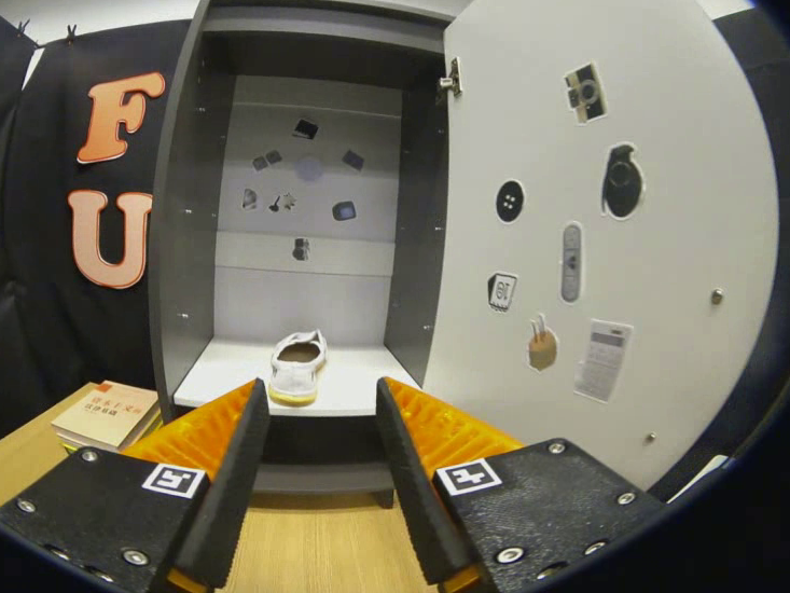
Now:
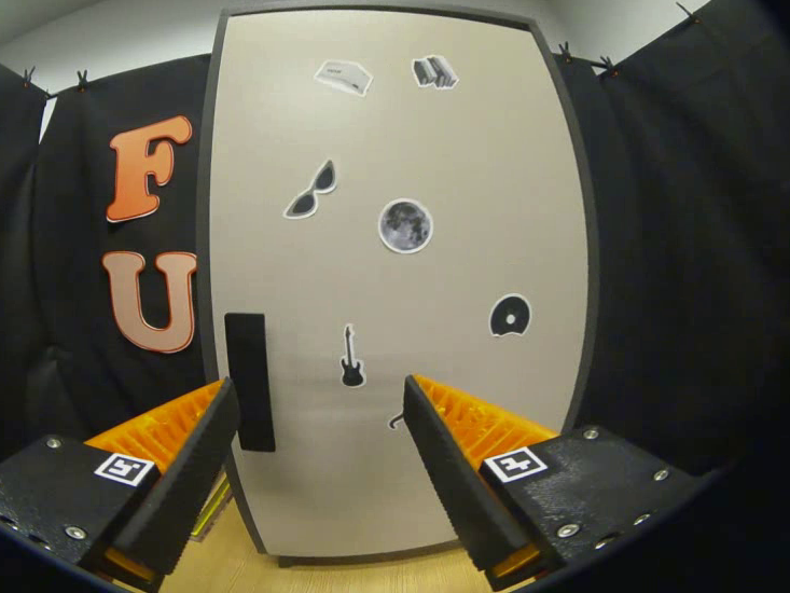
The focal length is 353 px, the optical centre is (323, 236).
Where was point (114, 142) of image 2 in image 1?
[92, 92]
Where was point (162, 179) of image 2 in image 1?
[132, 127]
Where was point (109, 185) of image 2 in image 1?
[82, 130]
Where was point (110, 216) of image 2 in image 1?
[80, 157]
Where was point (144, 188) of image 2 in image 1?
[115, 134]
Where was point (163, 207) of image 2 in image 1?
[129, 152]
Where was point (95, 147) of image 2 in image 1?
[74, 95]
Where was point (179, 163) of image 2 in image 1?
[149, 114]
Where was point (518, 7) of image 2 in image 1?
hidden
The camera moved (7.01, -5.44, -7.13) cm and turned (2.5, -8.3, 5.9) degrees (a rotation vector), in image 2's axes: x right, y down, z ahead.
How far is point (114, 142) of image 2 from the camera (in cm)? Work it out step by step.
In image 1: (92, 92)
Lens distortion: too large to triangulate
Estimated depth ≈ 91.6 cm
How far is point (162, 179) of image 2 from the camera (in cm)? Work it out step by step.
In image 1: (132, 127)
Lens distortion: too large to triangulate
Estimated depth ≈ 91.7 cm
